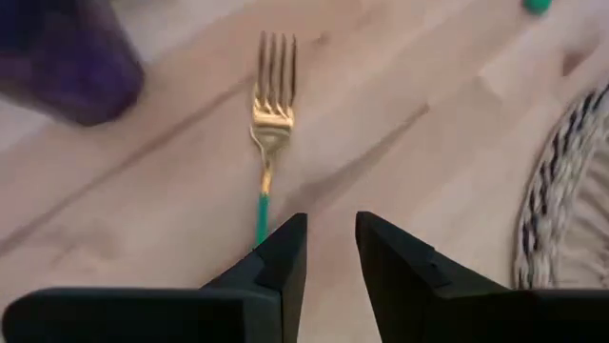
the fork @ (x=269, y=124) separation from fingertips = 99 millimetres
